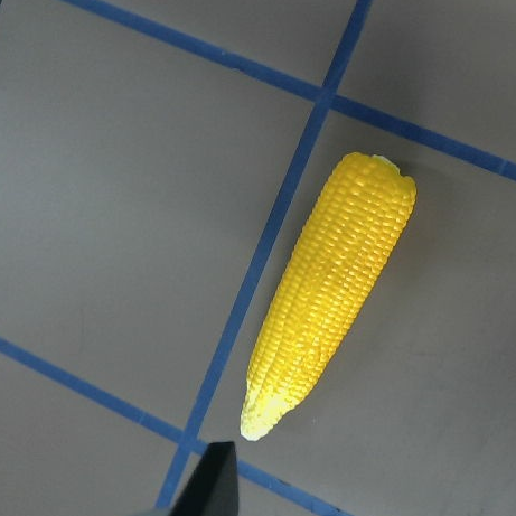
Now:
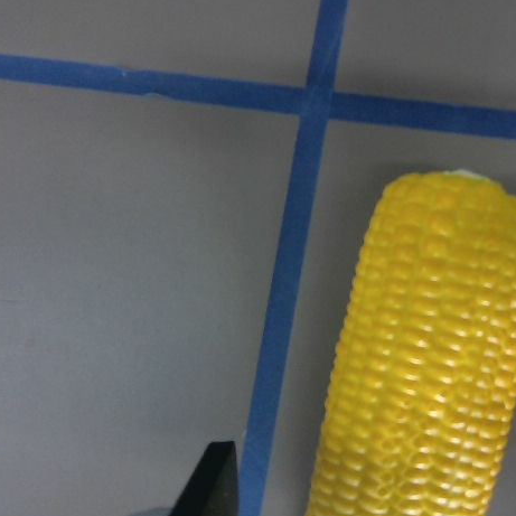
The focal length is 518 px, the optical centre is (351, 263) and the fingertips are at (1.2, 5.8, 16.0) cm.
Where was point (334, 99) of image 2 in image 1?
[335, 98]
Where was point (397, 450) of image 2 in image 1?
[317, 274]
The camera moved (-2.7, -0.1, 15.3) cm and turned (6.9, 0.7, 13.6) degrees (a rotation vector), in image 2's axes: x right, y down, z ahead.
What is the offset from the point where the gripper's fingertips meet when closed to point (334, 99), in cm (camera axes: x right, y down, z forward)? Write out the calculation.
In image 1: (335, 98)
Lens distortion: small
Corrected for the turn = (335, 98) rotated by (-6.9, -0.7, -13.6) degrees = (299, 173)
Shift in y = 173 − 99 = 74 px
Pixels from centre = 173 − 263 = -90 px
Depth = (focal length × move down − pixels from centre × move ahead) ÷ shift = (518 × (-0.1) − (-90) × 15.3) ÷ 74 = (-51.8 − (-1377)) ÷ 74 = 1325.2 ÷ 74 = 17.9 cm
Right of the camera = (x − centre x) × depth ÷ focal length = (334 − 351) × 17.9 ÷ 518 = -0.6 cm
Down from the camera = (y − centre y) × depth ÷ focal length = (99 − 263) × 17.9 ÷ 518 = -5.7 cm
Offset = (right, down, depth) − fingertips = (-0.6, -5.7, 17.9) − (1.2, 5.8, 16.0) = (-1.8, -11.5, 1.9) cm
Would the fingertips close on that exact spot? no
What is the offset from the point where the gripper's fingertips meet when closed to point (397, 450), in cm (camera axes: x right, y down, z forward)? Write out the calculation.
In image 1: (317, 274)
Lens distortion: small
Corrected for the turn = (317, 274) rotated by (-6.9, -0.7, -13.6) degrees = (321, 345)
Shift in y = 345 − 450 = -105 px
Pixels from centre = 345 − 263 = 82 px
Depth = (focal length × move down − pixels from centre × move ahead) ÷ shift = (518 × (-0.1) − 82 × 15.3) ÷ (-105) = (-51.8 − 1254.6) ÷ (-105) = -1306.4 ÷ (-105) = 12.4 cm
Right of the camera = (x − centre x) × depth ÷ focal length = (397 − 351) × 12.4 ÷ 518 = 1.1 cm
Down from the camera = (y − centre y) × depth ÷ focal length = (450 − 263) × 12.4 ÷ 518 = 4.5 cm
Offset = (right, down, depth) − fingertips = (1.1, 4.5, 12.4) − (1.2, 5.8, 16.0) = (-0.1, -1.3, -3.6) cm
Would the fingertips close on that exact spot? maybe
